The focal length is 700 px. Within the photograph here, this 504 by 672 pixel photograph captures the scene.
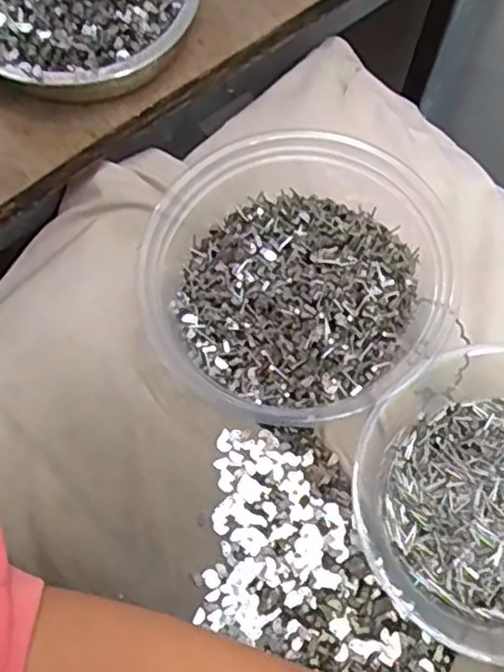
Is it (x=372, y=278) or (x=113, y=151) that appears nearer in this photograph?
(x=372, y=278)

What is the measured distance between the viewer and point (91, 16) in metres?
0.329

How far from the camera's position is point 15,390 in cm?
32.1

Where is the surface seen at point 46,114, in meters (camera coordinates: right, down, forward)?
(-0.095, -0.103, 0.337)

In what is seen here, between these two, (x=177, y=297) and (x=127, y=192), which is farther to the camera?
(x=127, y=192)

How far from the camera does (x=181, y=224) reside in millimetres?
310

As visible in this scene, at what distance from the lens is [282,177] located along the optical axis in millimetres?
336

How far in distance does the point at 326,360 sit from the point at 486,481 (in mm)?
85

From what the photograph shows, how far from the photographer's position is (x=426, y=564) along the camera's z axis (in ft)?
0.899

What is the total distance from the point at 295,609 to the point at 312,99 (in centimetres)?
26.5

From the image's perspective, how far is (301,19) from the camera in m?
0.375

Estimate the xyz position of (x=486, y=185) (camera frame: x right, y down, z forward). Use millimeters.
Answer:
(126, -81, 375)

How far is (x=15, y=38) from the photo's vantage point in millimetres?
319

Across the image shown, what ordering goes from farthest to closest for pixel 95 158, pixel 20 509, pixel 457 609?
pixel 95 158, pixel 20 509, pixel 457 609

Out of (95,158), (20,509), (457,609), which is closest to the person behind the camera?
(457,609)

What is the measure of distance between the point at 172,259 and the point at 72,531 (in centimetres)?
12.4

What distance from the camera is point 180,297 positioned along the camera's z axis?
1.023 feet

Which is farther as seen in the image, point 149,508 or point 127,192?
point 127,192

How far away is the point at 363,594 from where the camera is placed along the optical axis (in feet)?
0.932

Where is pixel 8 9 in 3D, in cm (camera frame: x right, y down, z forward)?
(-10.7, -14.4, 32.2)

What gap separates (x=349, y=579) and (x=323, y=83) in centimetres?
26.5

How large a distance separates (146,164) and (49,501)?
0.179 m

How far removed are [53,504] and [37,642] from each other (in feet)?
0.330
